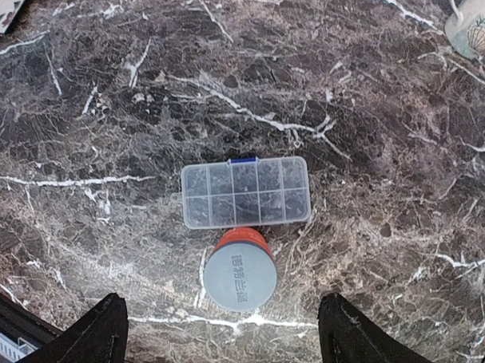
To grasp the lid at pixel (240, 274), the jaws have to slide right.
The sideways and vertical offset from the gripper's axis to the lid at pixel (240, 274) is 1.2 centimetres right and 5.2 centimetres down.
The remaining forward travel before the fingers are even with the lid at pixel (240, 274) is 6.8 centimetres.
